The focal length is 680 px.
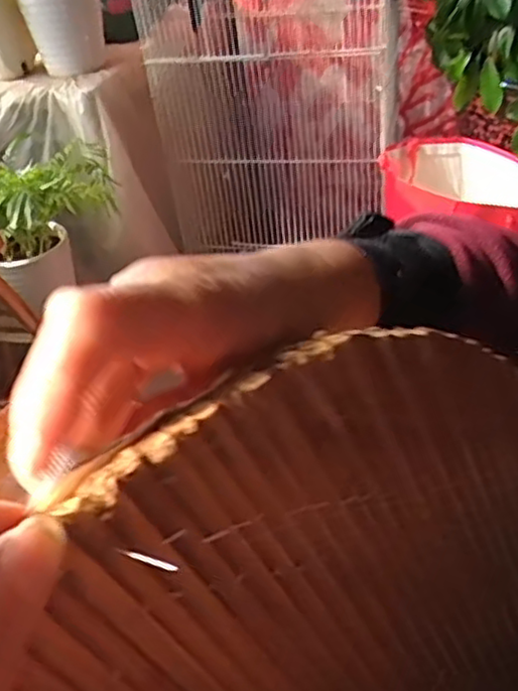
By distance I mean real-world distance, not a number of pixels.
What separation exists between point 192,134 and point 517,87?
601 millimetres

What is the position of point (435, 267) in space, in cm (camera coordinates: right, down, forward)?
(8.0, -3.5, 30.6)

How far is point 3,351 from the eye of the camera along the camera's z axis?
1315 mm

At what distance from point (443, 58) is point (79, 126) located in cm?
67.9

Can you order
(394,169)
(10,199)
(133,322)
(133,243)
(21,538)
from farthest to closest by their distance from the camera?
1. (133,243)
2. (394,169)
3. (10,199)
4. (133,322)
5. (21,538)

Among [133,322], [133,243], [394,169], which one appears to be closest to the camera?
[133,322]

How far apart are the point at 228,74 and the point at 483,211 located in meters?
0.536

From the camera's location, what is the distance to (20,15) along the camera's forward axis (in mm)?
1254

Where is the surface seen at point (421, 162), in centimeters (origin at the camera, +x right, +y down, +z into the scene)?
(32.1, -36.0, 133.1)

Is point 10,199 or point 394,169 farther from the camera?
point 394,169

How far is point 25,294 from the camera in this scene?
116.9 centimetres

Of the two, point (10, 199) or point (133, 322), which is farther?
point (10, 199)

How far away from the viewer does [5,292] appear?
101.2 cm

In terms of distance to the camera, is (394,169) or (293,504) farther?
(394,169)

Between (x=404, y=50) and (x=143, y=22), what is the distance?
1.962 ft

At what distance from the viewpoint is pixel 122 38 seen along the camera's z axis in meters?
1.397

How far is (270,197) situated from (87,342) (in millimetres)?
1293

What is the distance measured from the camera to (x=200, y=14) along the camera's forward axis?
123.1 cm

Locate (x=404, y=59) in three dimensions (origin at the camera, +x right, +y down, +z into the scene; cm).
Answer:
(33.5, -65.7, 155.2)

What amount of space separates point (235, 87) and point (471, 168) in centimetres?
47.9

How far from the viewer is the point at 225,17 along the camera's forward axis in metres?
1.233

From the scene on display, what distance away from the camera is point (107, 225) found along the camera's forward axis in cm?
139.7

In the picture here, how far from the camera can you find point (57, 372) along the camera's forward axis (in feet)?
0.542
